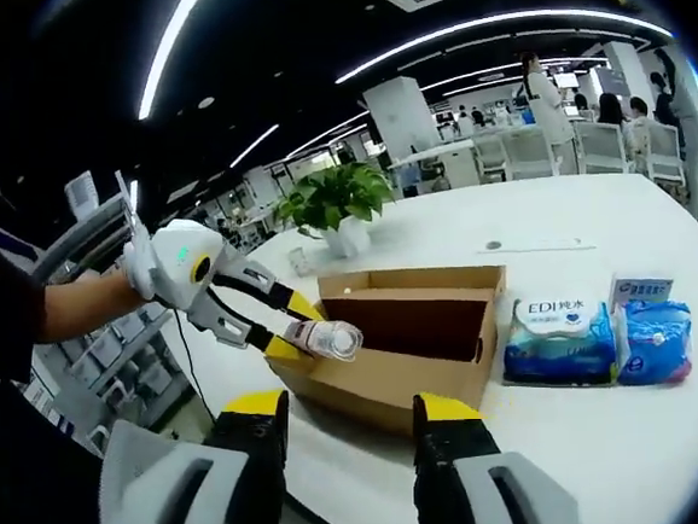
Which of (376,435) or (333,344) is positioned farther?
(376,435)

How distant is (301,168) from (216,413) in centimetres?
619.4

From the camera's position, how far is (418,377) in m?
0.315

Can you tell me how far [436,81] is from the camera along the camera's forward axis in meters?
4.782

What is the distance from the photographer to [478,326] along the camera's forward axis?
28.3 centimetres

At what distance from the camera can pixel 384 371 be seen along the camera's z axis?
0.353 m

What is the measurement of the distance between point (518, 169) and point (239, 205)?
6117 mm

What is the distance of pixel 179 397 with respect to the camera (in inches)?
69.81

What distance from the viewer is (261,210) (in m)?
6.096

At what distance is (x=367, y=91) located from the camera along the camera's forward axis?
481.4 cm

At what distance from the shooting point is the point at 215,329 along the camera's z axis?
0.210 m

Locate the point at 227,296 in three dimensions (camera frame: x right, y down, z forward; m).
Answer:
(-0.556, 0.152, 1.070)

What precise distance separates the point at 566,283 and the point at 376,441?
39.2cm

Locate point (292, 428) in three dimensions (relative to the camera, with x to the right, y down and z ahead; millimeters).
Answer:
(-85, 246, 316)

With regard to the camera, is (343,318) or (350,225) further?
(350,225)

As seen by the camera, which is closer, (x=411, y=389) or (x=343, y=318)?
(x=411, y=389)

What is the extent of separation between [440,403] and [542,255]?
19.43 inches

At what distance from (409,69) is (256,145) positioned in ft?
13.005

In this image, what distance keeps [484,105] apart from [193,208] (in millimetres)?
7799

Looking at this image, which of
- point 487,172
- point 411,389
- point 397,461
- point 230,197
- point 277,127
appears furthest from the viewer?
point 230,197

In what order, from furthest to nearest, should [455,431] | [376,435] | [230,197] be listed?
[230,197]
[376,435]
[455,431]

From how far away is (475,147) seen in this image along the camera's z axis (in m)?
2.684

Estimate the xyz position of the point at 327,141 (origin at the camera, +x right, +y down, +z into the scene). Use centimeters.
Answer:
(-51.6, -294.6, 575.1)
